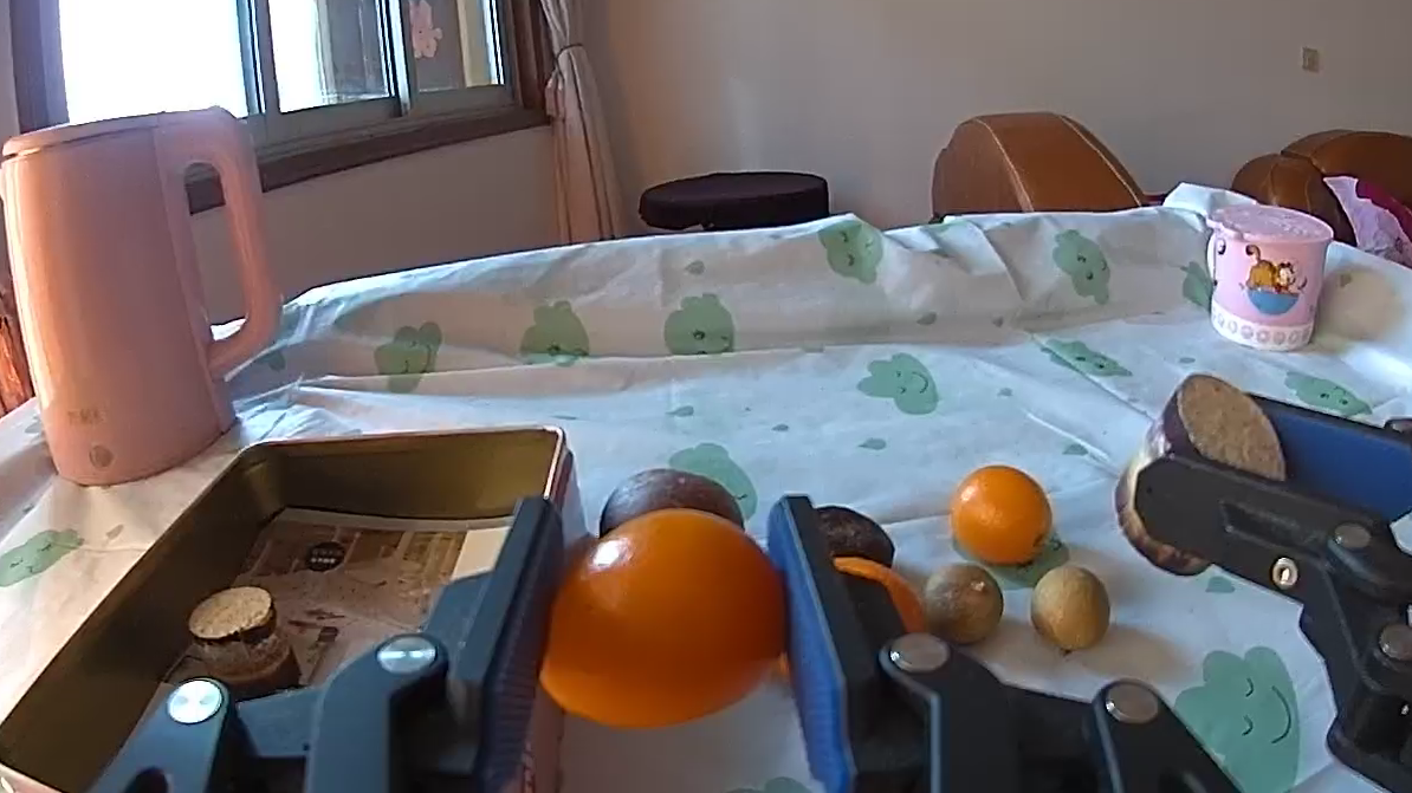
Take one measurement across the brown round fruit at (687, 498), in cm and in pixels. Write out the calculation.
Physical span ~ 4.3 cm
Endpoints: (606, 503), (732, 496)
Apparent span = sqrt((732 - 606)**2 + (503 - 496)**2) = 126 px
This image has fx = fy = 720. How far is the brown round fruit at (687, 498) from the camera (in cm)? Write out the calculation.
Distance = focal length * physical span / apparent span = 720 * 4.3 / 126 = 24.6 cm
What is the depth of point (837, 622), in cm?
8.4
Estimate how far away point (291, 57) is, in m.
1.431
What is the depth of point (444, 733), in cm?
6.8
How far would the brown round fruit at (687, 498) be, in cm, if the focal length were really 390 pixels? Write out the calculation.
Distance = focal length * physical span / apparent span = 390 * 4.3 / 126 = 13.3 cm
